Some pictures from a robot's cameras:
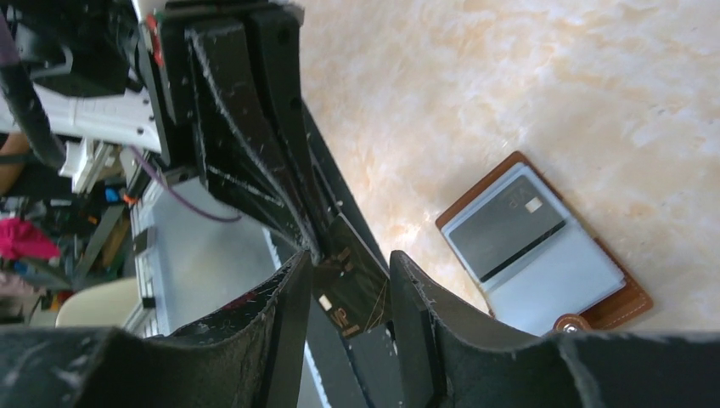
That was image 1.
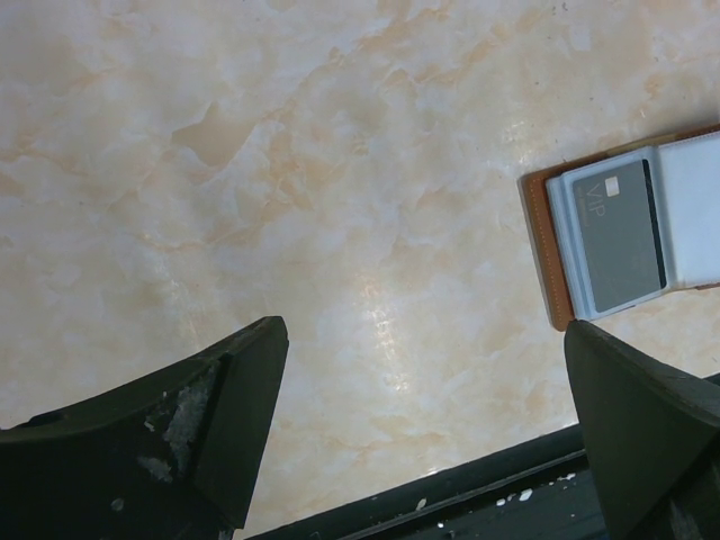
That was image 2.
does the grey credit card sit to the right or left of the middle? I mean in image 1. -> right
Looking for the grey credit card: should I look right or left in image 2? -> right
